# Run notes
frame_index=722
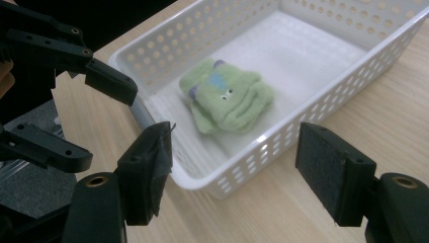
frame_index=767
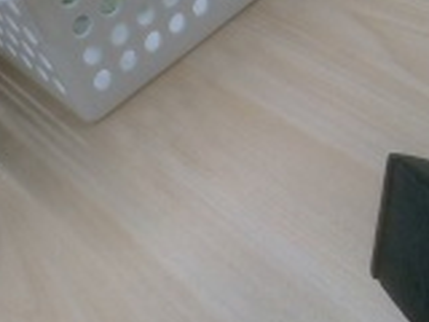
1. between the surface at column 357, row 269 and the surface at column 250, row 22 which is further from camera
the surface at column 250, row 22
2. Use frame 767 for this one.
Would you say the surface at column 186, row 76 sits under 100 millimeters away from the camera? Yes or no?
no
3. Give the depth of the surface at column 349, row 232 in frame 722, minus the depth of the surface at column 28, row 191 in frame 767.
-65 millimeters
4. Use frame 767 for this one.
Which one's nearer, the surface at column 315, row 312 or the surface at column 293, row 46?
the surface at column 315, row 312
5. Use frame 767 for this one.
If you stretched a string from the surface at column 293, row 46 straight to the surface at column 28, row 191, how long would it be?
139 millimeters
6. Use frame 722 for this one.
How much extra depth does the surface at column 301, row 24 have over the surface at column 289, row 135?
129 millimeters
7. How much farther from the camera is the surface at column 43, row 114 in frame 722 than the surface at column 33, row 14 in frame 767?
1240 millimeters
